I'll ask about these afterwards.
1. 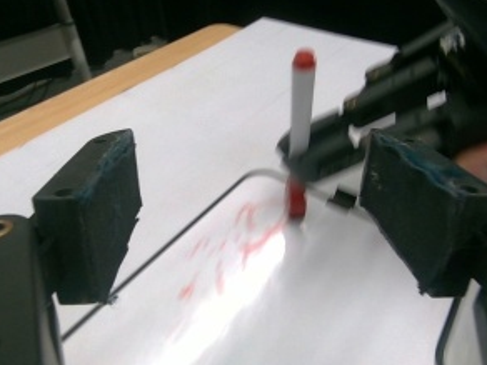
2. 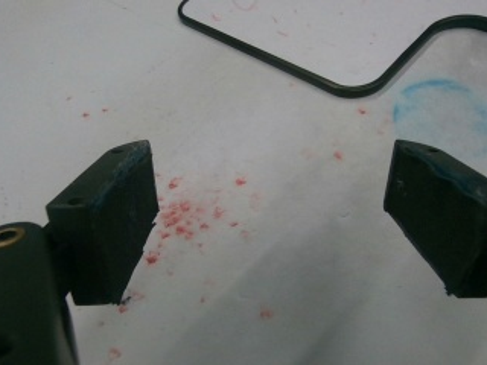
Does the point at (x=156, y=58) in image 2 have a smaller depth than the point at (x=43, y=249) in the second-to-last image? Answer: no
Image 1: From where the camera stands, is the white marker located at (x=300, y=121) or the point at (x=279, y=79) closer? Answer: white marker located at (x=300, y=121)
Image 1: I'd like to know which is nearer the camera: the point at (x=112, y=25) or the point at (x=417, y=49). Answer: point at (x=417, y=49)
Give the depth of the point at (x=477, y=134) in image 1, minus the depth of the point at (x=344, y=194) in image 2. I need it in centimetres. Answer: 3.0
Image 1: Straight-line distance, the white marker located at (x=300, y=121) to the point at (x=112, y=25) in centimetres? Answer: 209.1
